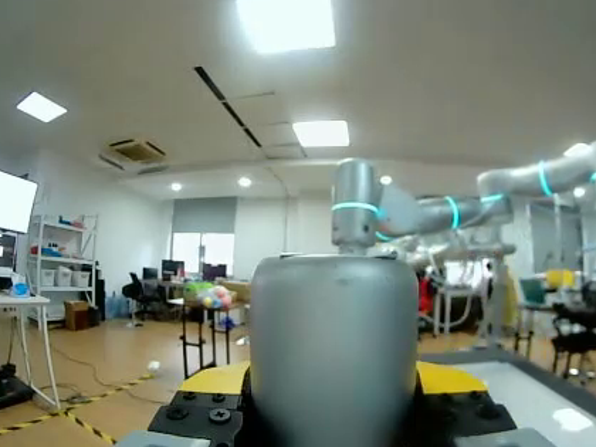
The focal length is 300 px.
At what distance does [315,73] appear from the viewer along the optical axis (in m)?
2.339

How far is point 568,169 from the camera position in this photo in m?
0.510

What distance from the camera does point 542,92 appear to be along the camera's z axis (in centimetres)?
192.8

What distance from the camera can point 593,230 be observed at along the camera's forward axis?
129.50 inches

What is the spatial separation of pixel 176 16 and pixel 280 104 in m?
1.468

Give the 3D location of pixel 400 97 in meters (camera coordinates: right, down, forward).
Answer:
(0.945, -1.220, 2.568)

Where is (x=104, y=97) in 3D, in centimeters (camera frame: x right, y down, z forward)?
(-201.7, -128.4, 240.7)

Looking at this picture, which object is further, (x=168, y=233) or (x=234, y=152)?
(x=168, y=233)

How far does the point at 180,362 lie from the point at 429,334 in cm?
334.5

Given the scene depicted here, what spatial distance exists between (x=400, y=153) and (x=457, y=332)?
2.748m

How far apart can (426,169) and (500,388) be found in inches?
163.31

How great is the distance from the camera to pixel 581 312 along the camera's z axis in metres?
1.347

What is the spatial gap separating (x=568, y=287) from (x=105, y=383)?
5791mm

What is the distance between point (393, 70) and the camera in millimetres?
2190

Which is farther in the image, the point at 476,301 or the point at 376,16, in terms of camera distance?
the point at 476,301

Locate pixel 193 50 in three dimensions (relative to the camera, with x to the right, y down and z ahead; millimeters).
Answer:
(-858, -1350, 1982)

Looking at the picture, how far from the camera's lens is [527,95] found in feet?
6.748

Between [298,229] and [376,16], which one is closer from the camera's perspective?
[376,16]

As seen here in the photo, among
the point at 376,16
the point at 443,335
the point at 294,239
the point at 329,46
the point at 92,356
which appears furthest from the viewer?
the point at 294,239

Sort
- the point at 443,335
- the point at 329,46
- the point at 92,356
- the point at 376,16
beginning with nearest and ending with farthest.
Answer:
the point at 376,16 < the point at 329,46 < the point at 92,356 < the point at 443,335

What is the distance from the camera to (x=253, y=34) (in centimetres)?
178.3

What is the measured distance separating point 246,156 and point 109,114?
206.4 centimetres

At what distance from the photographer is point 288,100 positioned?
9.142 ft
